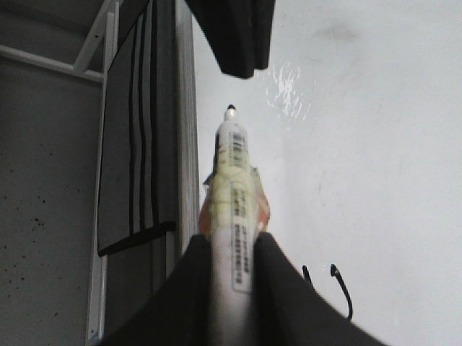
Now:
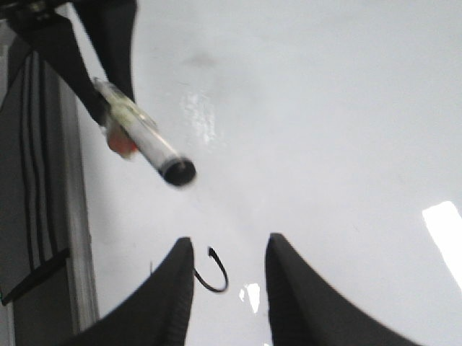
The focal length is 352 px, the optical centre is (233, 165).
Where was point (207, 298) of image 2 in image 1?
hidden
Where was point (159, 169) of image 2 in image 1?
moved
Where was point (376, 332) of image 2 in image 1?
on the gripper
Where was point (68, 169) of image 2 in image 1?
[182, 146]
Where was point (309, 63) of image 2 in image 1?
out of view
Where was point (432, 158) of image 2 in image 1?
out of view
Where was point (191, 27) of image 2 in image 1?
out of view
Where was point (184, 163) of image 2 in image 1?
moved
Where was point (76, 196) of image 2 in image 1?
[188, 176]
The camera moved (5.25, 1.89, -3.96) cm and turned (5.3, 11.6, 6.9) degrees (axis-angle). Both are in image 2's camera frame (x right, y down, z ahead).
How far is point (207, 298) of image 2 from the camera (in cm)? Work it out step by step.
Same point in image 1: hidden, so can't triangulate
Depth ≈ 31.3 cm
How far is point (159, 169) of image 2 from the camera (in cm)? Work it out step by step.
Same point in image 1: it moved, so can't triangulate
Depth ≈ 14.7 cm
